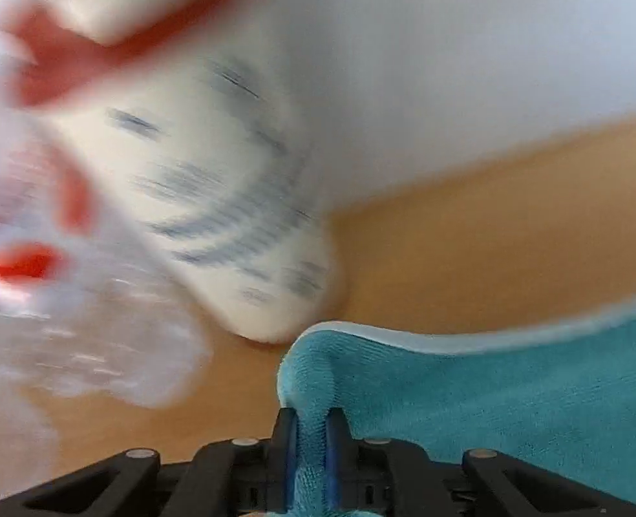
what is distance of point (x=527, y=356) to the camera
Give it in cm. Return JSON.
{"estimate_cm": 21.0}
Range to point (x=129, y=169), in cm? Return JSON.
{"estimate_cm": 15.4}
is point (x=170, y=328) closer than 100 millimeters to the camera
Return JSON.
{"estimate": false}
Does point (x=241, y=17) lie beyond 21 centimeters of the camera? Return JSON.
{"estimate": false}
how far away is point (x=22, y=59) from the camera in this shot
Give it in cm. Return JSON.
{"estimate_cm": 12.0}
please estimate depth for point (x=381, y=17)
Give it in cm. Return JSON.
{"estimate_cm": 21.5}
